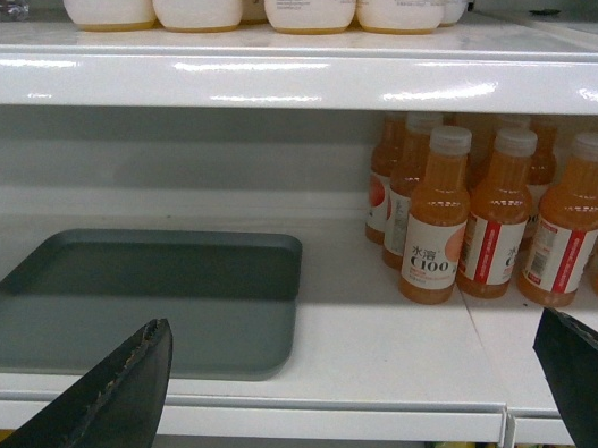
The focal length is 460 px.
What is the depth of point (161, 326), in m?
0.096
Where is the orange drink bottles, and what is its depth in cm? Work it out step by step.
Pixel: (496, 226)
Endpoints: (483, 297), (515, 126)
Apparent span = √((515 - 483)² + (297 - 126)²) = 174 px
Physical span ≈ 19.4 cm
Depth = focal length · physical span / apparent span = 460 · 19.4 / 174 = 51.3 cm
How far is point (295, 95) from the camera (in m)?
0.258
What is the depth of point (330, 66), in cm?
25.3
